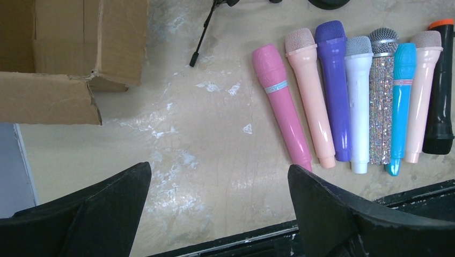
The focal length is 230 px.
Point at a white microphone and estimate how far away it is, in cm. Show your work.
Pixel: (359, 52)
Edges: (355, 172), (359, 36)
Size in pixels = sqrt((359 - 355)^2 + (172 - 36)^2) = 136 px
Physical size ≈ 23.1 cm
Distance = focal length * physical size / size in pixels = 230 * 23.1 / 136 = 39.1 cm
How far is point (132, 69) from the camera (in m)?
0.267
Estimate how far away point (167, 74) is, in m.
0.364
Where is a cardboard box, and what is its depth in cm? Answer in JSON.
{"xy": [73, 40], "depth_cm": 33.4}
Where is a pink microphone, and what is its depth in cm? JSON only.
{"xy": [268, 61], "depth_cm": 34.5}
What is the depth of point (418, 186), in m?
0.461
